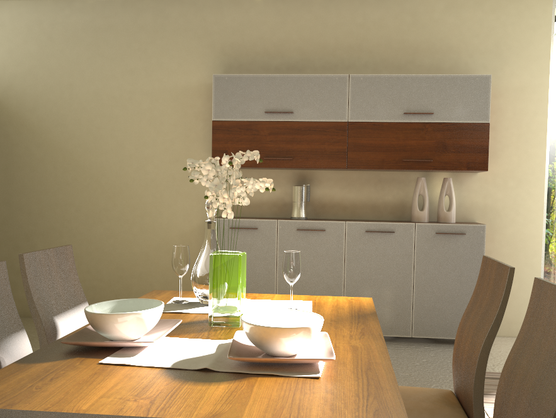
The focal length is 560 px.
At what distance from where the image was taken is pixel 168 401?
1220 millimetres

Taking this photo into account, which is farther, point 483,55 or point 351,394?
point 483,55

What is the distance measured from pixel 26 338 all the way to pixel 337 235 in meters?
3.20

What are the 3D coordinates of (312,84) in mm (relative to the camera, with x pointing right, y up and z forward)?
(292, 1040, 4706)

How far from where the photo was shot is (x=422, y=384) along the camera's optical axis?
3643 mm

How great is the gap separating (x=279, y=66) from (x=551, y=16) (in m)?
2.39

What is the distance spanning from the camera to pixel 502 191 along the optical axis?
16.0 ft

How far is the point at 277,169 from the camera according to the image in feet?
16.7

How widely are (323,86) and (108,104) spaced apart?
2.04 meters

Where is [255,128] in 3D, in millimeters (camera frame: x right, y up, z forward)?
(-192, 684, 4767)

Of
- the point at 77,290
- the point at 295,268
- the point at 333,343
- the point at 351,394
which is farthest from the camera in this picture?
the point at 77,290

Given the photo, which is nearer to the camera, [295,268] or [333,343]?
[333,343]

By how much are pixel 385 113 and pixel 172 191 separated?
206 centimetres

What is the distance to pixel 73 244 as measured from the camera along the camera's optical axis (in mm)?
5339

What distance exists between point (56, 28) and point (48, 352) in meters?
4.50

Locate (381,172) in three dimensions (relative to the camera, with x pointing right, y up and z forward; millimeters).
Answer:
(927, 327, 4998)

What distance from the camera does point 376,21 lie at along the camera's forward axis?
497 cm

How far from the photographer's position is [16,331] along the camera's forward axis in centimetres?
176

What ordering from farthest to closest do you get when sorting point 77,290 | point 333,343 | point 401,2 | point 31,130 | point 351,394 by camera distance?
point 31,130 > point 401,2 > point 77,290 > point 333,343 > point 351,394

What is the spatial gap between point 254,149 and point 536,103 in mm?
2492

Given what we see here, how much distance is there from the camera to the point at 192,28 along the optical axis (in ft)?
16.9

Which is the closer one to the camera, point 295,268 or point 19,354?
point 19,354

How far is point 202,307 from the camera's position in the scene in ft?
7.21
